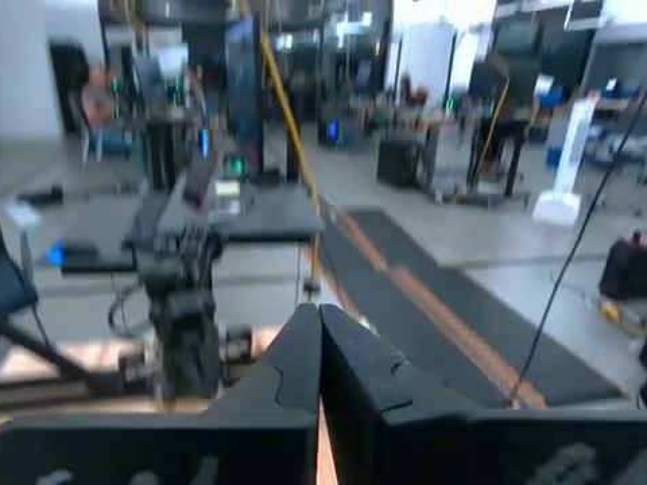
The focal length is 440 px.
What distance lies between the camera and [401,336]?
2.542 meters

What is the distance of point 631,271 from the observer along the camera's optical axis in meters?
3.051

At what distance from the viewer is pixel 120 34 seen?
466.4cm

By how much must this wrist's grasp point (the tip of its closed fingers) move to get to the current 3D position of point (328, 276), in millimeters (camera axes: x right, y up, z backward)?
(26, -232, -3073)

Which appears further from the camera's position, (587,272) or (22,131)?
(22,131)

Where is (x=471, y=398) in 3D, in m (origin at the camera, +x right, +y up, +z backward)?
(0.688, -0.734, -2.113)

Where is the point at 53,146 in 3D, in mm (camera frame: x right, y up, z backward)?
(-3573, 1277, -5386)

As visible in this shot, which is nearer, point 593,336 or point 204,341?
point 204,341

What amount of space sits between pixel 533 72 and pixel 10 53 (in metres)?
5.912

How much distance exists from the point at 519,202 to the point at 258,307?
148.54 inches

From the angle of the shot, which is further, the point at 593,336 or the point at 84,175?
the point at 84,175

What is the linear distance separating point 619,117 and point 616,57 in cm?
67.8

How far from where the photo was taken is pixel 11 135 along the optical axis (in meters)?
5.196

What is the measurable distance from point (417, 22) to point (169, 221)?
5.279m

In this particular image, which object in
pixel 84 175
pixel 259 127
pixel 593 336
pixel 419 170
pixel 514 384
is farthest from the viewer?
pixel 419 170

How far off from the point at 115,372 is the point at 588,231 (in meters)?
4.747

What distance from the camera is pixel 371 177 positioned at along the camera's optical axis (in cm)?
585.9

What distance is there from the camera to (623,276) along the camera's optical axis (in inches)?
120.71

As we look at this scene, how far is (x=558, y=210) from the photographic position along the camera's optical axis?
4.659m

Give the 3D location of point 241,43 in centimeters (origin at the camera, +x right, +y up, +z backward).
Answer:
(-22.6, 54.7, -117.6)

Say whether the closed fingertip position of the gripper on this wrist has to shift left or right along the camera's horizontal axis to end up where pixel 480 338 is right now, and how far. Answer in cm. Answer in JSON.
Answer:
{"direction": "right", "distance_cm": 89.0}

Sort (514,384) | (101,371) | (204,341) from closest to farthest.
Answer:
(204,341) → (101,371) → (514,384)

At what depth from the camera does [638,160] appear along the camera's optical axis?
518.7 cm

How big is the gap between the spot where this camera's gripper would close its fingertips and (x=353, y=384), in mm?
37

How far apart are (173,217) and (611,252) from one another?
3084mm

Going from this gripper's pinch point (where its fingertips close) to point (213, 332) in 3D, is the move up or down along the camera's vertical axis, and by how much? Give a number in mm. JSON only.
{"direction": "down", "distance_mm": 107}

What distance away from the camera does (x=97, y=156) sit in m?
4.692
